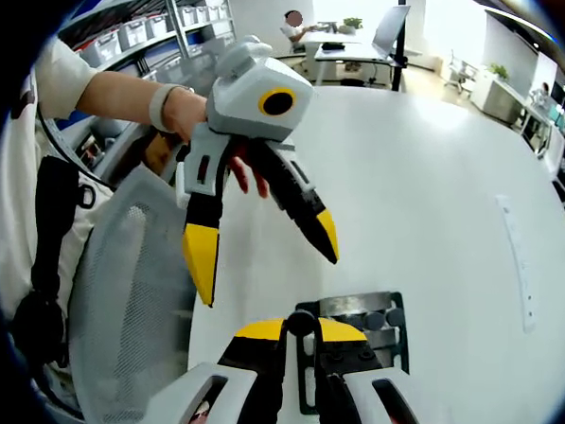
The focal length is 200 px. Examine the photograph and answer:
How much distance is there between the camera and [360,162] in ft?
1.13

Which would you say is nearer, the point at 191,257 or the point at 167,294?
the point at 191,257

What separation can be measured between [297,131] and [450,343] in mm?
485

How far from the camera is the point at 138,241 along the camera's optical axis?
239mm

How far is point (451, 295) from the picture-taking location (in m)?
0.19

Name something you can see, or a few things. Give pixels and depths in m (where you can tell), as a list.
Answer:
- vise (355, 305): 0.182 m
- vials (372, 316): 0.156 m
- small dark rubber stopper (301, 322): 0.106 m
- grey mesh chair (127, 306)

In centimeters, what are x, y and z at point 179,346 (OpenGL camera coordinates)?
(-17.3, -21.4, -24.1)

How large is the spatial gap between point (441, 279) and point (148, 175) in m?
0.45

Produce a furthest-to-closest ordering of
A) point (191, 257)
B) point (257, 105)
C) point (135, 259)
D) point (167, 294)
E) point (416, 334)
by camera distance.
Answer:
point (167, 294) > point (135, 259) > point (416, 334) > point (257, 105) > point (191, 257)

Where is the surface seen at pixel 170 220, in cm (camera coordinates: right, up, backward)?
(-17.3, -1.2, -27.7)

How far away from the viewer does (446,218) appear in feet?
0.83

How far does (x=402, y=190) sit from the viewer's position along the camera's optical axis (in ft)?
0.97

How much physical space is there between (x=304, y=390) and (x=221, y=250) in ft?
0.74

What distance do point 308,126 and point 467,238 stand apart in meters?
0.40

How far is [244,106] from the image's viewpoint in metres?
0.13

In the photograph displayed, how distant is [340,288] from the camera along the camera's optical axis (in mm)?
234

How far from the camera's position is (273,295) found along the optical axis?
0.797 ft

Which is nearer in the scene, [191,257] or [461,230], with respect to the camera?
[191,257]
